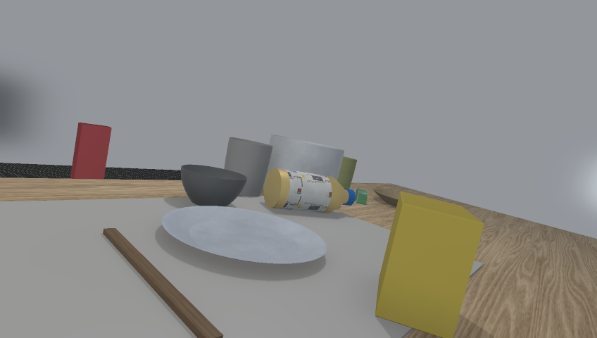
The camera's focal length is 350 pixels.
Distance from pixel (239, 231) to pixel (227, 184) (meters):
0.089
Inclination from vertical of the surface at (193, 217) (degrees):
69
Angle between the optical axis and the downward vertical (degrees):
84
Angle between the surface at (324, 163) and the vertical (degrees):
1
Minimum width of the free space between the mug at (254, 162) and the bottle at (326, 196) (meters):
0.028
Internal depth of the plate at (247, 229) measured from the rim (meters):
0.010
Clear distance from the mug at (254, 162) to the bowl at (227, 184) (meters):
0.049
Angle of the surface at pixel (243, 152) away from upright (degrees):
1
